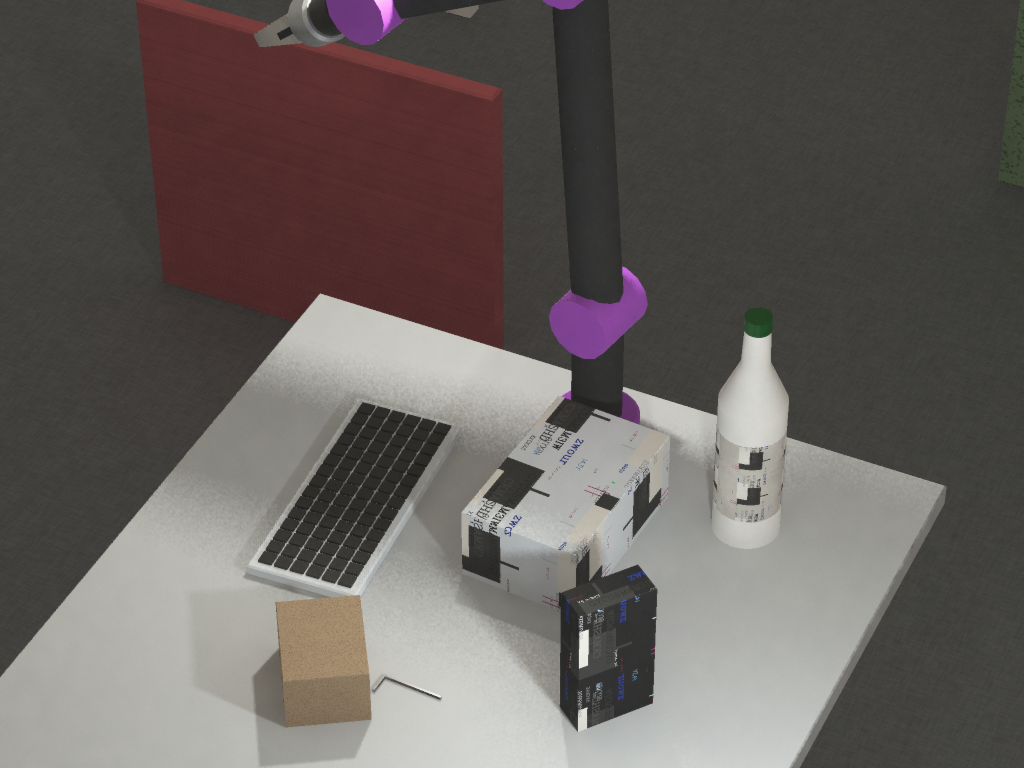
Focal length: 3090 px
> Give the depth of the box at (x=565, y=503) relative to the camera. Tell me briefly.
10.9 feet.
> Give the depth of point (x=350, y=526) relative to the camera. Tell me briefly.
11.2 feet.
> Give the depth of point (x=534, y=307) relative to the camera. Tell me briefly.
16.8 feet.
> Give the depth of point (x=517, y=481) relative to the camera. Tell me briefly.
11.0 feet.
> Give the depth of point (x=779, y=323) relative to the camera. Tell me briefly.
16.7 feet.
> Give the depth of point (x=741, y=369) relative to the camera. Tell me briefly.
10.7 feet.
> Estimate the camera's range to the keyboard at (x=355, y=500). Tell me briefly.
Roughly 11.3 feet.
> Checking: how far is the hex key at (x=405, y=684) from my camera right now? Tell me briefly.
I'd say 10.7 feet.
